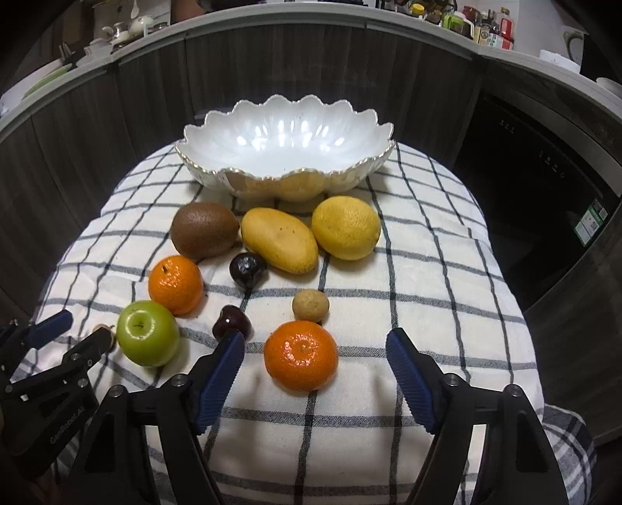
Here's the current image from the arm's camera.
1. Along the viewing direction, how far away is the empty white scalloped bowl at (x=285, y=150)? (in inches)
Maybe 13.4 inches.
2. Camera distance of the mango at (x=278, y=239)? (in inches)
7.5 inches or so.
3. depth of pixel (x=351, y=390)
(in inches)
I'd estimate 5.8 inches.
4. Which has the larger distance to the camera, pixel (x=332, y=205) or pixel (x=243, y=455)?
Pixel (x=332, y=205) lies farther out.
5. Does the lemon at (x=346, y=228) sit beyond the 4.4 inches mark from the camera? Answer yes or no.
Yes.
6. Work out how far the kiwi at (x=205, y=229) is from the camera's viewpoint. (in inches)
Looks like 7.2 inches.
